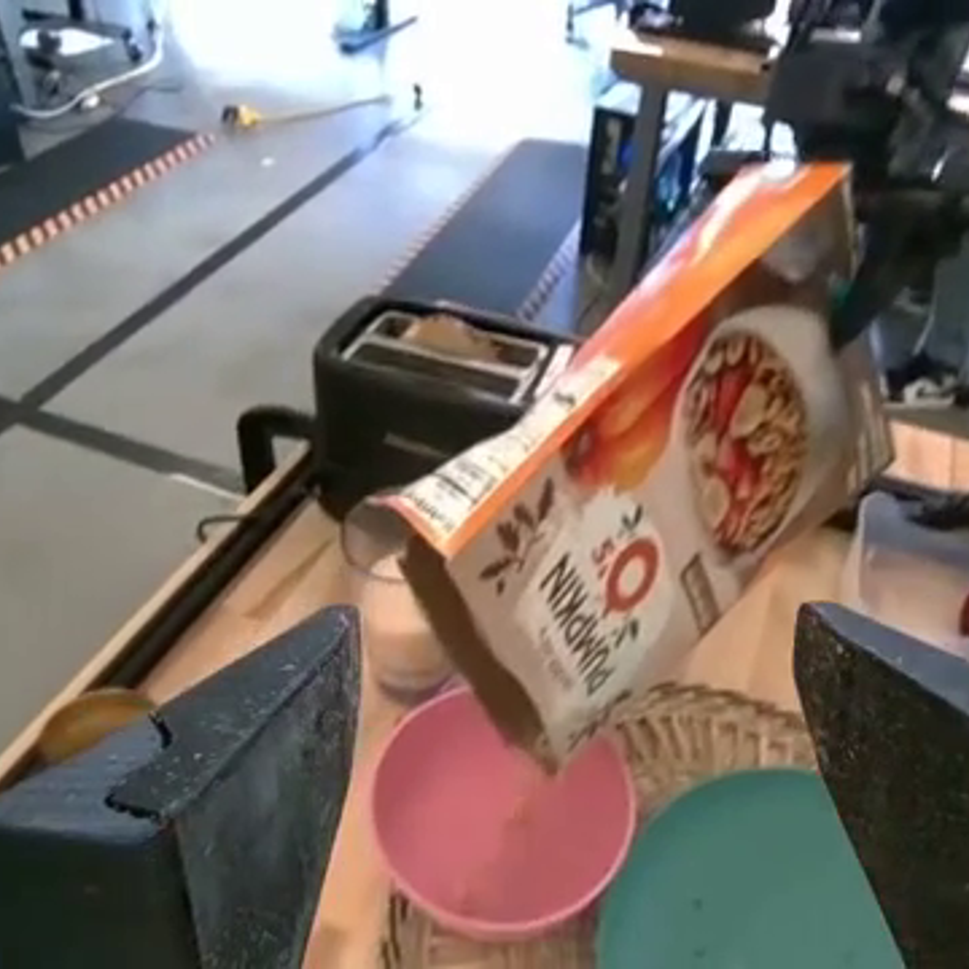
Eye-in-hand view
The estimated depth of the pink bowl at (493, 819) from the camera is five hundred sixteen millimetres.
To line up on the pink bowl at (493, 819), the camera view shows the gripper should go down.
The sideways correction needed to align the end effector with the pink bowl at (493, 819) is sixteen millimetres left.
